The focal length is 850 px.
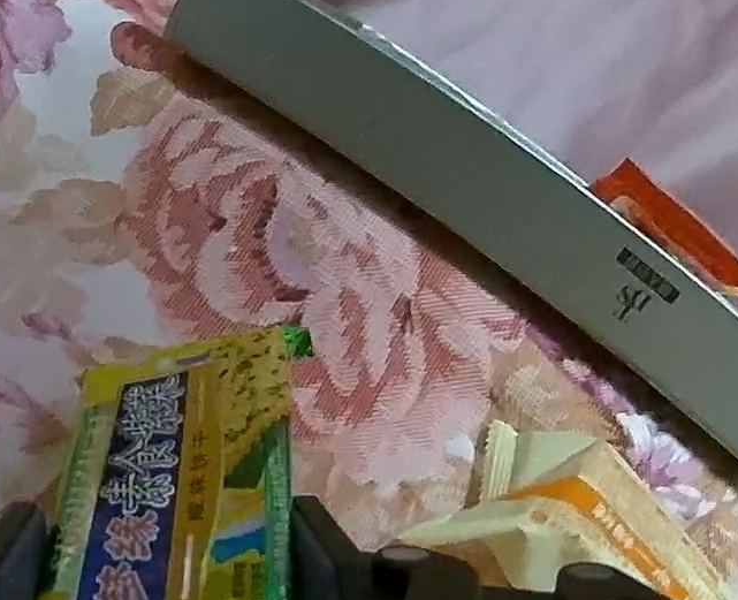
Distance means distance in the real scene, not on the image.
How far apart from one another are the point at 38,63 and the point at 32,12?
24mm

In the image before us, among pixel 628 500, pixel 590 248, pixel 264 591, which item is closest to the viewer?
pixel 264 591

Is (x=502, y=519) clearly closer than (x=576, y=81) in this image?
Yes

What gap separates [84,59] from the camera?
29.3 centimetres

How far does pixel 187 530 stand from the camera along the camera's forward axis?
0.433ft

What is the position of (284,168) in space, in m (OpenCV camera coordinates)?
(-0.028, -0.045, 0.289)

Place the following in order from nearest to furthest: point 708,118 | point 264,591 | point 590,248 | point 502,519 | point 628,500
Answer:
point 264,591
point 502,519
point 628,500
point 590,248
point 708,118

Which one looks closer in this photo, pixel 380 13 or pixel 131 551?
pixel 131 551

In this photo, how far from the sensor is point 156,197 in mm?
285

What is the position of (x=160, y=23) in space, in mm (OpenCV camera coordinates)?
(-79, -110, 318)

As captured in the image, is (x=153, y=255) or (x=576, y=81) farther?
(x=576, y=81)

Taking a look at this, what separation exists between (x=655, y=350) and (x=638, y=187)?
0.053 metres

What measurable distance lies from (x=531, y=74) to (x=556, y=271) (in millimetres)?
314

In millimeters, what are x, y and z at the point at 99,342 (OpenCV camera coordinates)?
(-76, 12, 234)

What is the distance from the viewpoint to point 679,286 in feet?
0.851

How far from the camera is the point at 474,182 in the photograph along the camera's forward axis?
269 mm

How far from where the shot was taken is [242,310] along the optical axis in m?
0.275

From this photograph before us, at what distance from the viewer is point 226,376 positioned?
162 millimetres

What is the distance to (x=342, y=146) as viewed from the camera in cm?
27.8

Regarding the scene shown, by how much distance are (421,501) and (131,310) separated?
10.7cm

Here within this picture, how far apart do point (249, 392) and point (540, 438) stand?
0.132 meters

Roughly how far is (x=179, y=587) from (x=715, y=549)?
22.0 centimetres

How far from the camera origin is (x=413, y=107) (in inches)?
10.51
